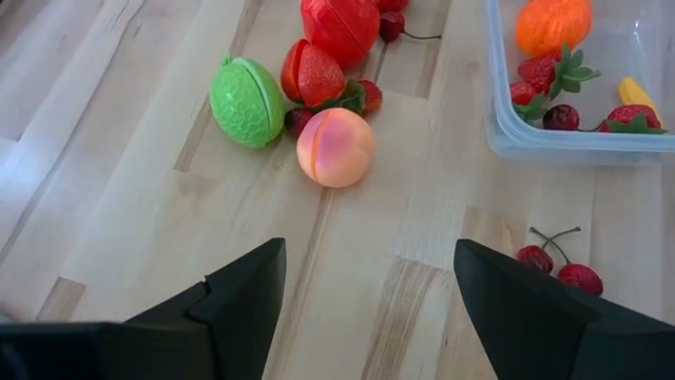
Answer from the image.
<question>Across the image, toward the little red strawberry at column 373, row 93, which way does the green fruit at column 247, row 100 need to go? Left or right?</question>
<answer>Right.</answer>
<question>Can you tell me which way the gripper should slide sideways to line up with the peach at column 335, row 141?</question>
<answer>Left.</answer>
<question>Given a maximum fingertip travel of 0.34m, is the toy strawberry at column 312, row 77 within reach of the gripper?</question>
<answer>Yes.</answer>
<question>Compared to the toy strawberry at column 312, row 77, which way vertically is the peach at column 335, row 141 in the image, down or up?</question>
<answer>Down.</answer>
<question>If the gripper has to reach the little red strawberry at column 373, row 93, which way should it move vertically in the image, up or down?</question>
<answer>Up.</answer>
<question>If the camera-carrying gripper advances 0.33m, do the fingertips travel past the point even with the green fruit at column 247, row 100?</question>
<answer>Yes.</answer>
